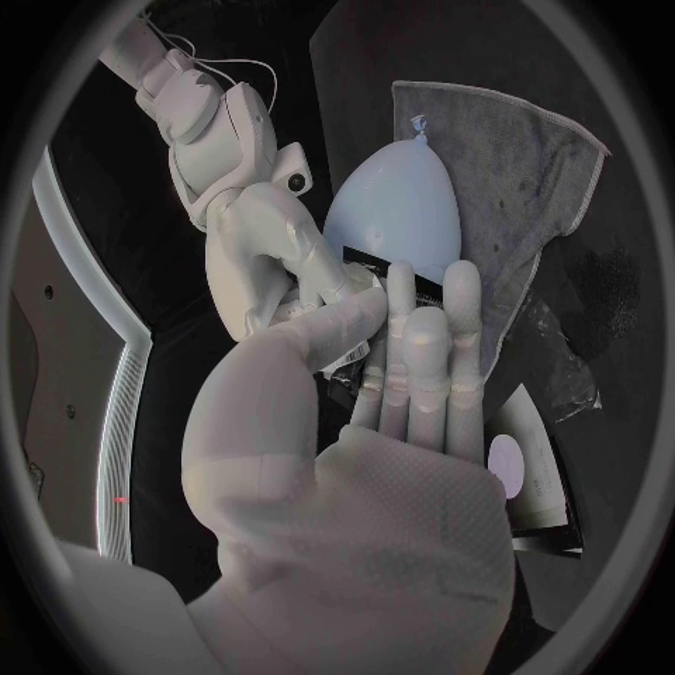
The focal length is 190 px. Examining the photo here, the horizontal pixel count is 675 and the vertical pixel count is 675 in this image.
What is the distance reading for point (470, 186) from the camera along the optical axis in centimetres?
16.7

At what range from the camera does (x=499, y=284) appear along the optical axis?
0.17 meters

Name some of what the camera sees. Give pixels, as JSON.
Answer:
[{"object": "white packet", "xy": [528, 471]}, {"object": "balloon", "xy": [395, 211]}, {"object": "crumpled clear film", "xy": [563, 371]}, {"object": "cloth", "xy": [540, 141]}]

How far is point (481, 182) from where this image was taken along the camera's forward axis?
0.15 meters

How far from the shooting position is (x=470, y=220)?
18.7 cm

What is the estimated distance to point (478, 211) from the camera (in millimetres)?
170

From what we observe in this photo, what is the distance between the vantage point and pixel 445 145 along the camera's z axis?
0.573 ft

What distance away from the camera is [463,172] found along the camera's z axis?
0.17 m

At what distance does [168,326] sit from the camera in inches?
41.96
